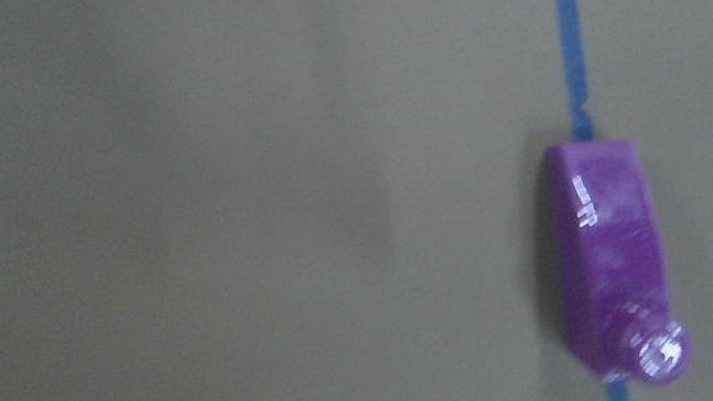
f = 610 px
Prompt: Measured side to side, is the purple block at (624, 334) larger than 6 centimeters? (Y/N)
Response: N.

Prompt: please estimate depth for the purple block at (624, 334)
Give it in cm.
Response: It's about 23.4 centimeters away.

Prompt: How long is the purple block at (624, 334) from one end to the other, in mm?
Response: I make the purple block at (624, 334) about 92 millimeters.

